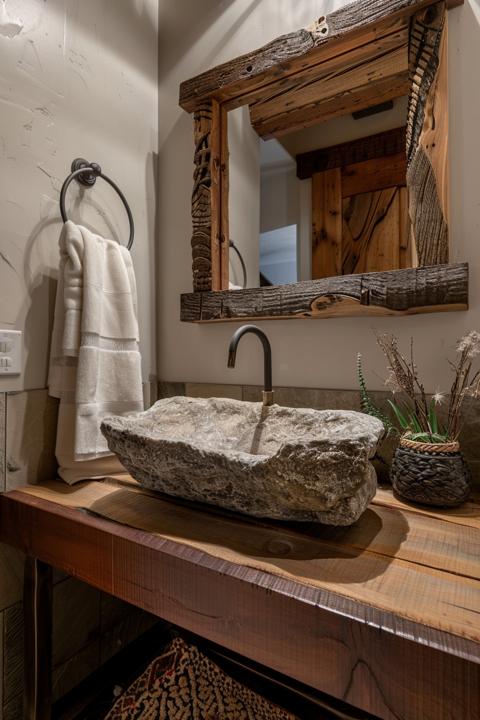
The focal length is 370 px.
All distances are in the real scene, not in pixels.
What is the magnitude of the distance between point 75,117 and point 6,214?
1.35ft

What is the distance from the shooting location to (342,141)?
108 cm

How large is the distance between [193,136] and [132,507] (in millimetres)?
1268

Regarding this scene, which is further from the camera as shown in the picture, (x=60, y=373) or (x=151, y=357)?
(x=151, y=357)

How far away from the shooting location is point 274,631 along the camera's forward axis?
0.55 metres

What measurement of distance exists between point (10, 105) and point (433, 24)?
1.09m

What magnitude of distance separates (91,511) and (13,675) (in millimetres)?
565

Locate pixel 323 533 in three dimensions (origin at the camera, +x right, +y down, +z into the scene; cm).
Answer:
(16, 33, 70)

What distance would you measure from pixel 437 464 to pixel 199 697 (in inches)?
36.7

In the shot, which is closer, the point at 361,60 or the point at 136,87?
the point at 361,60

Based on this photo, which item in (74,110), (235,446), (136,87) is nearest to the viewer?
(235,446)

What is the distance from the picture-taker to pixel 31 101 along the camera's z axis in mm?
1021

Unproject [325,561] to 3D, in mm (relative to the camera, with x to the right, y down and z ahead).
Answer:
(141, 332, 608)

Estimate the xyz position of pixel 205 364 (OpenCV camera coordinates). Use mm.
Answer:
(-121, 14, 1317)

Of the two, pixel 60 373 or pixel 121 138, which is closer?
pixel 60 373

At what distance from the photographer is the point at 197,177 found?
4.16ft

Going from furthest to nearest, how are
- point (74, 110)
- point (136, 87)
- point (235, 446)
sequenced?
point (136, 87) → point (74, 110) → point (235, 446)

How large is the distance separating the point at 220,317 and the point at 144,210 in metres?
0.56

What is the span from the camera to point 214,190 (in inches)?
49.2

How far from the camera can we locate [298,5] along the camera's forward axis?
1.12m

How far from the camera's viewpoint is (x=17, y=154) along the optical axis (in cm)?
99

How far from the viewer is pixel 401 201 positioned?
1.00 metres

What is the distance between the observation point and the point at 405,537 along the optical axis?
677 millimetres
